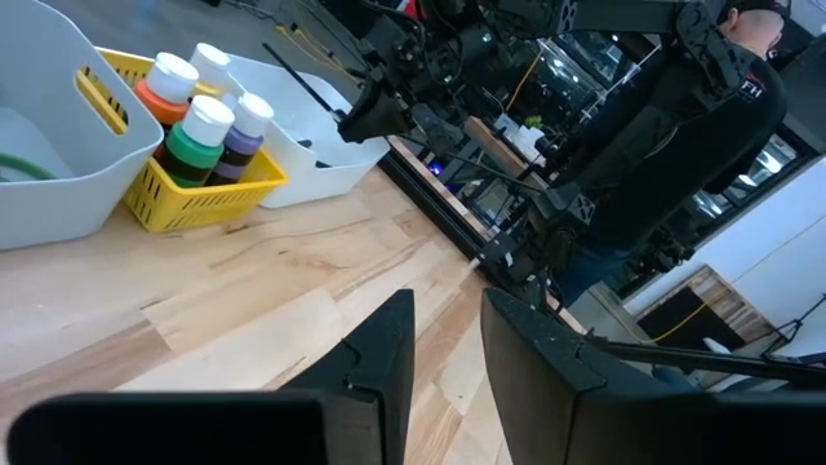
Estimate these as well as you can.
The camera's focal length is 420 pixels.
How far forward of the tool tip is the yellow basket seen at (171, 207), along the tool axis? 17.1cm.
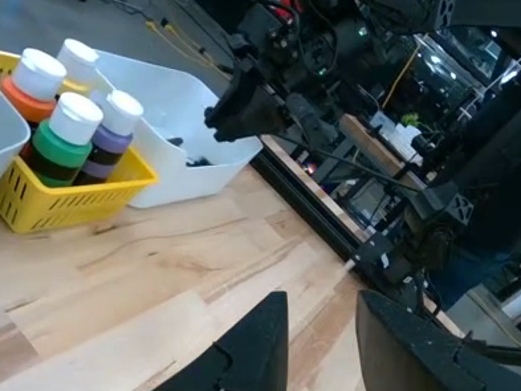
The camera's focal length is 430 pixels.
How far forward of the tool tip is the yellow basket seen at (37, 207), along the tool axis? 17.1cm.
